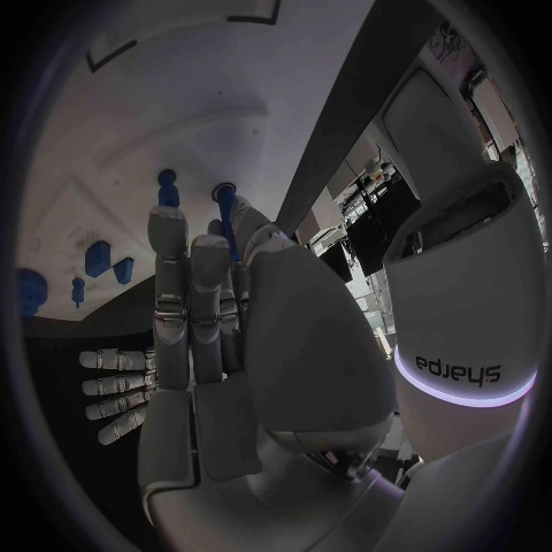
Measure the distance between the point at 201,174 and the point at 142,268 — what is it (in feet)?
0.431

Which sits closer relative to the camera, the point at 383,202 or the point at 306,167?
the point at 306,167

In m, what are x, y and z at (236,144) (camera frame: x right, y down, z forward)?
(-0.024, -0.072, 0.089)

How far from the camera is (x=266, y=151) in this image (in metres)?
0.110

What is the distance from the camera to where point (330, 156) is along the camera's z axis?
0.159 meters

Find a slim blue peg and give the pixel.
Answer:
[227, 227]

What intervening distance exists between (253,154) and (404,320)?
22.4 centimetres

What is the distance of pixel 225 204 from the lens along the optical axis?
0.113 meters

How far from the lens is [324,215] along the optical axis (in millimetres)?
1346

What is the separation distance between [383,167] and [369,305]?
2601 mm

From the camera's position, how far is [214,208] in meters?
0.138

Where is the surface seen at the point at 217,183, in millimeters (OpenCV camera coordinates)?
(-44, -60, 112)

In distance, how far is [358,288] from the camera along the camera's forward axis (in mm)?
2879

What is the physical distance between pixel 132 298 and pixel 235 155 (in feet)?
0.861

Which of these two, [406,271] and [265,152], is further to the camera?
[406,271]

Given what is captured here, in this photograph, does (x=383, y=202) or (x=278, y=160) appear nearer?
(x=278, y=160)

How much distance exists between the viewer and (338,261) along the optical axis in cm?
144.4

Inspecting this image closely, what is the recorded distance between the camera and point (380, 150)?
614 mm
